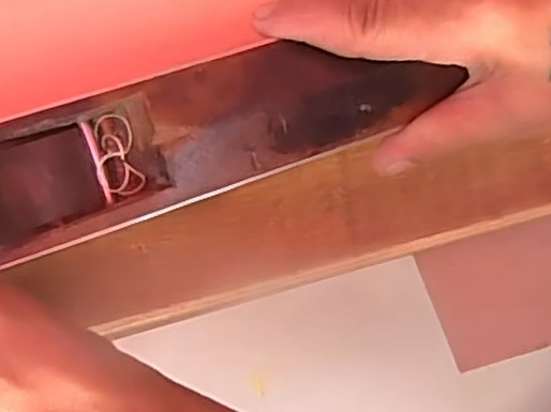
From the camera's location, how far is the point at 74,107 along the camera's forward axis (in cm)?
24.7

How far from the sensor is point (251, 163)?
0.267 m

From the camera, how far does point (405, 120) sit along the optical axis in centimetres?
28.6

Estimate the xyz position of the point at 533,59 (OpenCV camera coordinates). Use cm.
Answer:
(8.7, -5.0, 25.2)

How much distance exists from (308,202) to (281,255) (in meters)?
0.030

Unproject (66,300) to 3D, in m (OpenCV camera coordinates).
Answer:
(-0.095, 0.043, 0.314)

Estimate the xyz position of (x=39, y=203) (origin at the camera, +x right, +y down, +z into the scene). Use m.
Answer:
(-0.086, -0.001, 0.252)

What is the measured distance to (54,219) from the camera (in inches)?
9.98

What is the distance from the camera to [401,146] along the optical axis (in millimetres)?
286

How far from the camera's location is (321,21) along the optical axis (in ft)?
0.863

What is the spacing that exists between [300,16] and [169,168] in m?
0.074

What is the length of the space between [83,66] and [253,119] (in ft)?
0.293

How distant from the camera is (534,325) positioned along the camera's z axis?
1.236ft

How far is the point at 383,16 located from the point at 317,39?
2.5 cm

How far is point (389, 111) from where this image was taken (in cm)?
28.4

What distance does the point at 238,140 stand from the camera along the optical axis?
0.861ft
